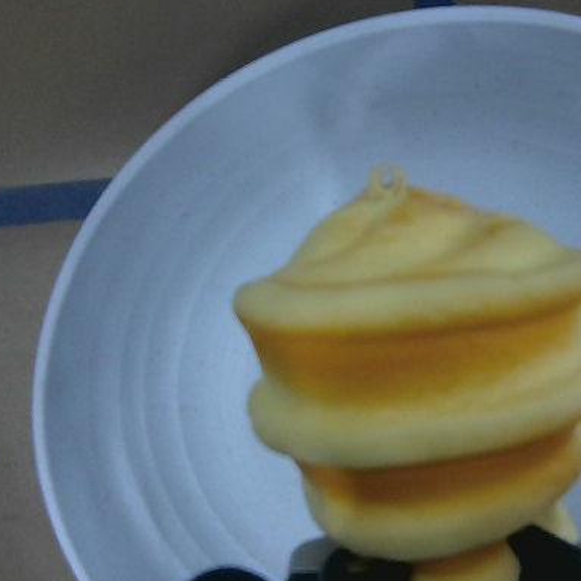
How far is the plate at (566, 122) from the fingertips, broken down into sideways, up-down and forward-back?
right 1.4 inches, then up 3.4 inches, then forward 0.6 inches
